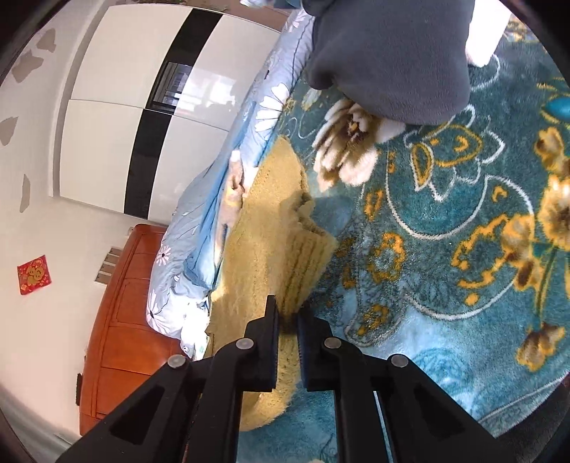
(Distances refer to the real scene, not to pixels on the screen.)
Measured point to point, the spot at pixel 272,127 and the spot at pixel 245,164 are 123 millimetres apart.
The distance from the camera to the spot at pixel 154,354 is 875 millimetres.
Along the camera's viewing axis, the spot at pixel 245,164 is 557 millimetres out.
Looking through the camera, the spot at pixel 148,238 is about 1550 millimetres away.
